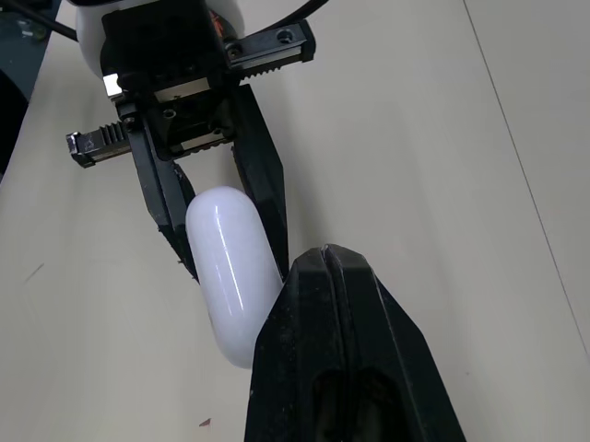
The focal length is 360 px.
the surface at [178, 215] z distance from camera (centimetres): 12.1
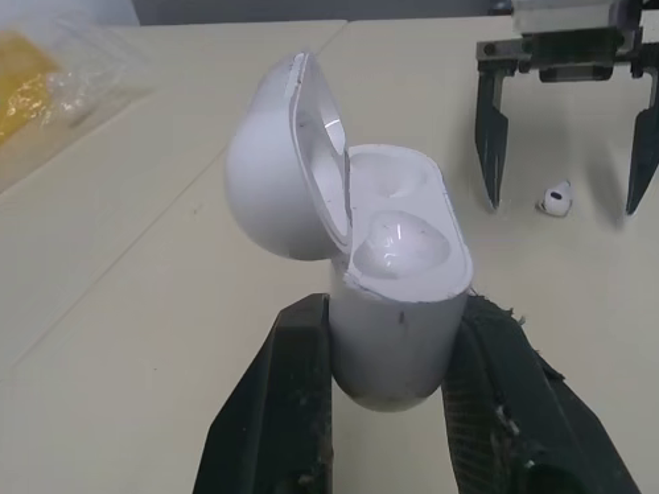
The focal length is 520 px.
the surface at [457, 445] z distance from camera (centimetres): 7.6
